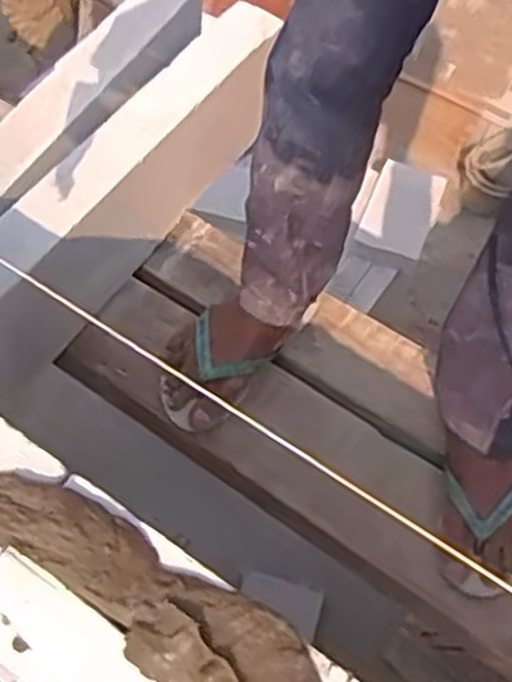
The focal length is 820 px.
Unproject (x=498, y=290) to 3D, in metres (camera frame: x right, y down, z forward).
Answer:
(0.211, -0.045, 0.736)

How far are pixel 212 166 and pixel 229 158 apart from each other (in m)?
0.043

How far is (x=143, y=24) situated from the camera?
1036 mm

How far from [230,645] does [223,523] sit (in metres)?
2.147

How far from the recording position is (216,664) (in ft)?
1.259

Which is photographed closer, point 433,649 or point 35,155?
point 35,155

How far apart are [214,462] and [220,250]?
1.032 ft

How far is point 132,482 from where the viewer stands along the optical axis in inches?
91.52

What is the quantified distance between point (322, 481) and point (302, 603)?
1.674 m

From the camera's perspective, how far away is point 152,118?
96.0cm

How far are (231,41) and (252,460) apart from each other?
0.534m

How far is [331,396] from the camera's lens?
1005mm

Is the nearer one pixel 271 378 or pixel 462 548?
pixel 462 548

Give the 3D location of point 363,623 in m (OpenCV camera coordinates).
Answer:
(0.321, 0.855, 2.537)

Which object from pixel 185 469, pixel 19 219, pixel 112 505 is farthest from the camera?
pixel 185 469

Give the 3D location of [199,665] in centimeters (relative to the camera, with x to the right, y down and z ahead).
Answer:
(-2.7, 15.1, 38.2)

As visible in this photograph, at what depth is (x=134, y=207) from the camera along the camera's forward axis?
95.1 centimetres

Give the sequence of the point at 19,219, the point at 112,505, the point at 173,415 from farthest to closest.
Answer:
the point at 173,415 > the point at 19,219 > the point at 112,505

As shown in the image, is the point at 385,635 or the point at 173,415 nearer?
the point at 173,415

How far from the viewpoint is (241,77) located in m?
1.048

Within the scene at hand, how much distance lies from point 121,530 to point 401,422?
0.640 m

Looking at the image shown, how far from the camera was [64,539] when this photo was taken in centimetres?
40.3

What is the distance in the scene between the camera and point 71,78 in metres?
0.969
